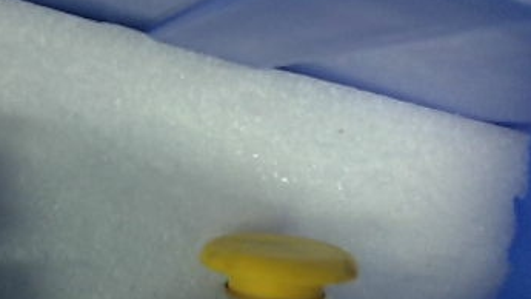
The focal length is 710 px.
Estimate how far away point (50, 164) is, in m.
0.179
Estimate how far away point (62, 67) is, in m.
0.177
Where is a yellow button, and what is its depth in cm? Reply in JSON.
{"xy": [283, 272], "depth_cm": 16.6}
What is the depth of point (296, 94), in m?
0.191
